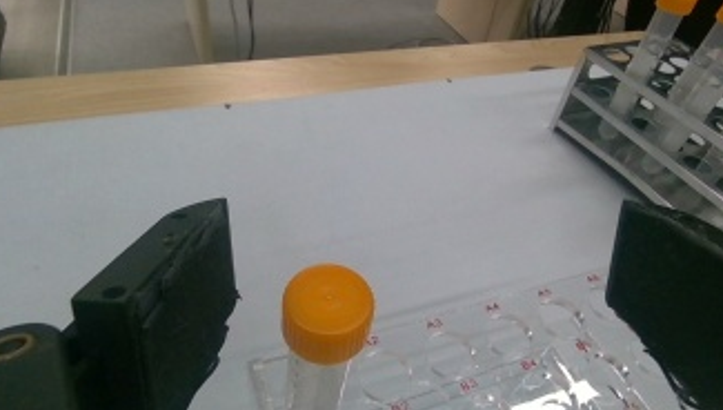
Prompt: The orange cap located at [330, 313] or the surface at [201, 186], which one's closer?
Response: the orange cap located at [330, 313]

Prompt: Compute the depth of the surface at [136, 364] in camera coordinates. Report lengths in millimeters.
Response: 65mm

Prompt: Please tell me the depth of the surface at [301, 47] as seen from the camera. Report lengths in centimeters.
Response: 199cm

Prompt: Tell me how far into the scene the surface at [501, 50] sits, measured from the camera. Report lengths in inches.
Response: 22in

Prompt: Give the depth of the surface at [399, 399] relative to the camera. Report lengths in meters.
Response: 0.15m

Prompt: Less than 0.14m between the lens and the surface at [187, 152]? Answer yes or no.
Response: no

